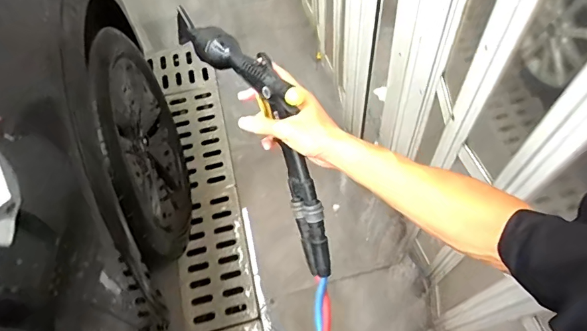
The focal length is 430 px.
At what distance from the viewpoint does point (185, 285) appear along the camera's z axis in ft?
5.030

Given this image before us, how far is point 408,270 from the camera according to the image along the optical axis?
1.510 meters

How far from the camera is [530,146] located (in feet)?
2.043

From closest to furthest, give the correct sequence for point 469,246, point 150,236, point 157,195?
point 469,246 → point 150,236 → point 157,195

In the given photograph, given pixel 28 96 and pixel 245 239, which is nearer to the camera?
pixel 28 96

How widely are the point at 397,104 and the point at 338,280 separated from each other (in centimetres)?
72.3

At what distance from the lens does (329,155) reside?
0.516 m

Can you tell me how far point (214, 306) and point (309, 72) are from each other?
1.187 metres

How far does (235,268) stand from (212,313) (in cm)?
16.6

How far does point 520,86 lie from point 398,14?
0.872 meters

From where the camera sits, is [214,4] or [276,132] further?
[214,4]

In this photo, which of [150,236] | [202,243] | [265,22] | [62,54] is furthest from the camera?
[265,22]

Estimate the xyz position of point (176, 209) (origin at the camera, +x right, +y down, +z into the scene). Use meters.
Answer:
(-0.394, 0.147, 1.509)

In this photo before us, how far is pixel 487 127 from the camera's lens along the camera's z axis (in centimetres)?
169.5

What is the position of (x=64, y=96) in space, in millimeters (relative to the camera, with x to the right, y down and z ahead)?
(-441, -134, 876)

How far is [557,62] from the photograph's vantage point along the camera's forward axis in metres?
1.582

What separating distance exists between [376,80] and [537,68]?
67.8cm

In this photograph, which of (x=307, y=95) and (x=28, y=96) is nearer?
(x=307, y=95)

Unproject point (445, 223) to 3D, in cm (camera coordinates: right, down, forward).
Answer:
(16.8, 6.4, 46.2)

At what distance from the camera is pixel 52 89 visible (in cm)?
84.7

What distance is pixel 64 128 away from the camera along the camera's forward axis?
2.821ft

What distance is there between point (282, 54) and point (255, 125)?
71.91 inches

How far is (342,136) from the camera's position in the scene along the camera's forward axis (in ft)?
1.669
